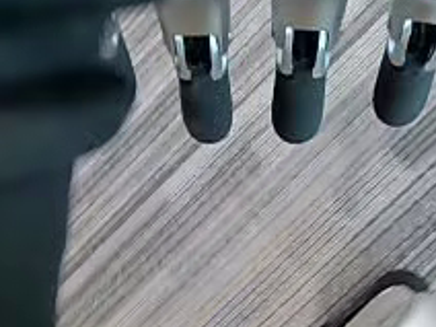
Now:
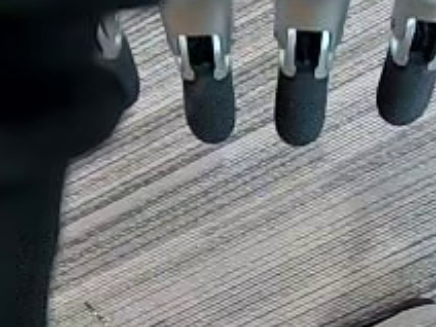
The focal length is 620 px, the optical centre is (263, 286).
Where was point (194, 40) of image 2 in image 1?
on the gripper
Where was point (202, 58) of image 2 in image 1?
on the gripper
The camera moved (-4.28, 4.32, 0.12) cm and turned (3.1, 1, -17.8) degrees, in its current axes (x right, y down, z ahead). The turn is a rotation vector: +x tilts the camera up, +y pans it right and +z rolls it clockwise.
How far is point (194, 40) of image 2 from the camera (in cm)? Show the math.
In image 1: it moves with the camera, so can't triangulate
Depth: about 15.6 cm
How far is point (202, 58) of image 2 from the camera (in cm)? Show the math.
In image 1: it moves with the camera, so can't triangulate
Depth: about 16.3 cm
